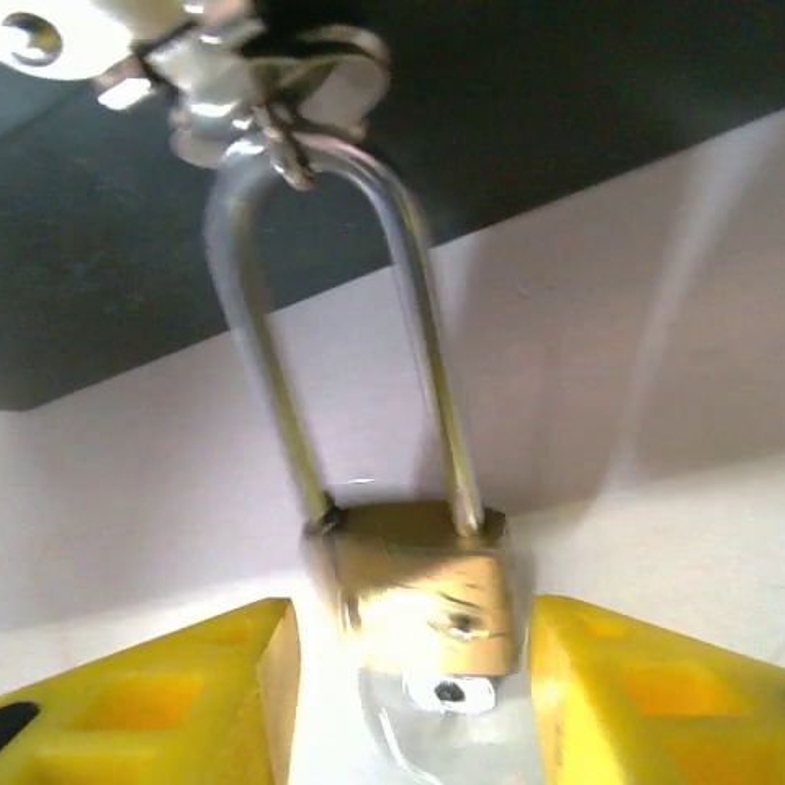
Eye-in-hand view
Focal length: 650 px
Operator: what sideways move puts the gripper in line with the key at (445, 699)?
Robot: Right 0.6 cm.
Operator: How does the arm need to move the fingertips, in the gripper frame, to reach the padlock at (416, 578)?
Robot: Right 0.0 cm, up 1.2 cm, back 0.2 cm.
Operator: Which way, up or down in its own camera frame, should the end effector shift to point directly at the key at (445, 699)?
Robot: Down.
